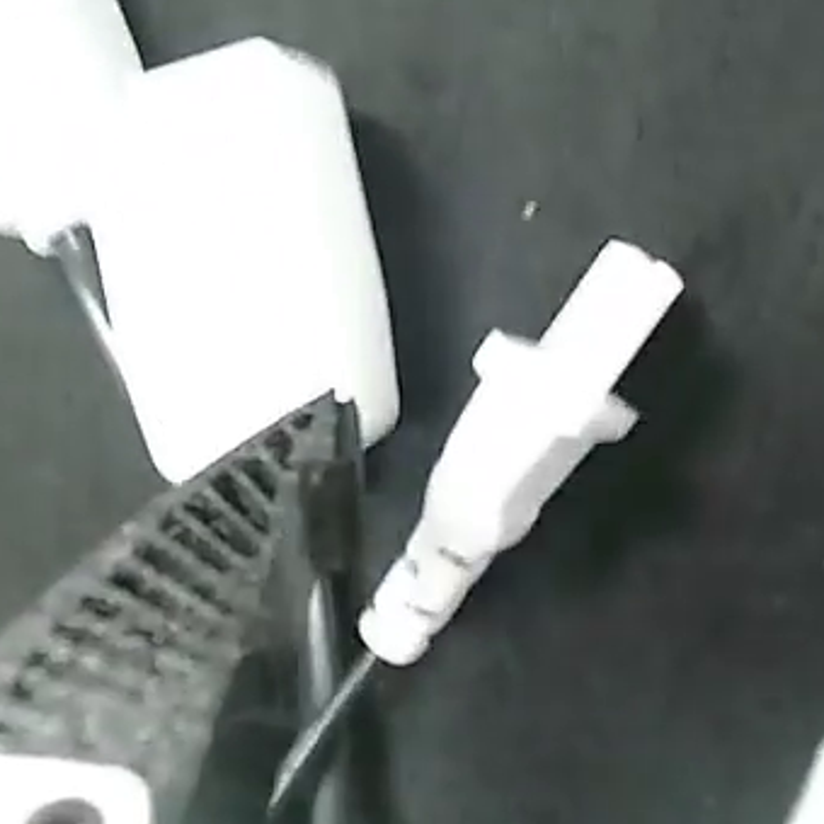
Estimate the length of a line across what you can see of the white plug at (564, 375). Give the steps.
Actual size ~ 4.6 cm
Opposite edges: (403, 551), (668, 264)
Size in pixels = sqrt((668 - 403)**2 + (551 - 264)**2) = 391 px
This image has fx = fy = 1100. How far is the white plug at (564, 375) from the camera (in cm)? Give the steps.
Distance = focal length * actual size / size in pixels = 1100 * 4.6 / 391 = 12.9 cm
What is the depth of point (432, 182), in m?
0.144
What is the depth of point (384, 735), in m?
0.136
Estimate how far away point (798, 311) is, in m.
0.128
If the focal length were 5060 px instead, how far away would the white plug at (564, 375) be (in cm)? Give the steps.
Distance = focal length * actual size / size in pixels = 5060 * 4.6 / 391 = 59.5 cm
